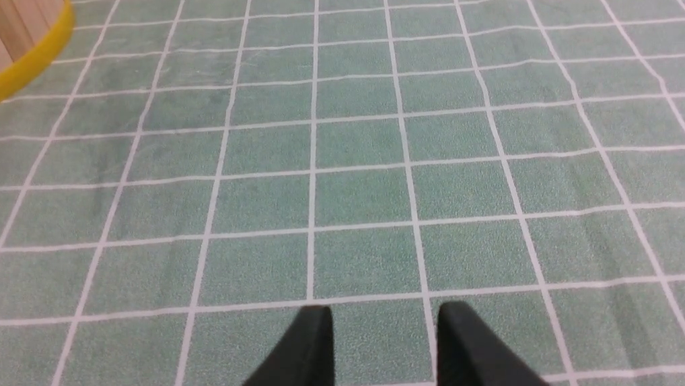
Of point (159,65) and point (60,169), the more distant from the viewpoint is point (159,65).
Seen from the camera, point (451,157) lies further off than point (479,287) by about 2.2 inches.
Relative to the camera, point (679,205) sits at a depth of 10.9 inches.
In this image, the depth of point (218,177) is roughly 12.3 inches.
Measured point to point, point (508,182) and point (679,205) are 3.0 inches apart.
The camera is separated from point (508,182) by 11.6 inches.
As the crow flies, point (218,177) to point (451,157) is 4.7 inches.
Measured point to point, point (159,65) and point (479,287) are 9.9 inches apart.
